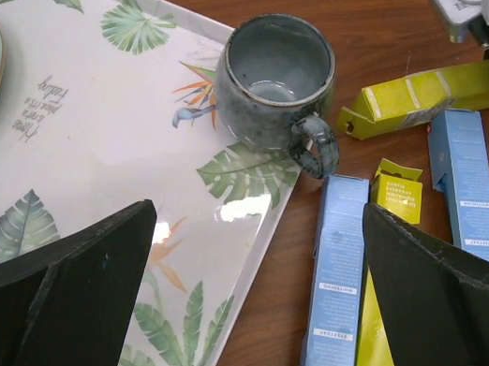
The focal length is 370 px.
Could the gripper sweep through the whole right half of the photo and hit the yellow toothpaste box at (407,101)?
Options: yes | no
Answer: yes
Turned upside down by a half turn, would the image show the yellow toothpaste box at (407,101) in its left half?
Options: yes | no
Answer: yes
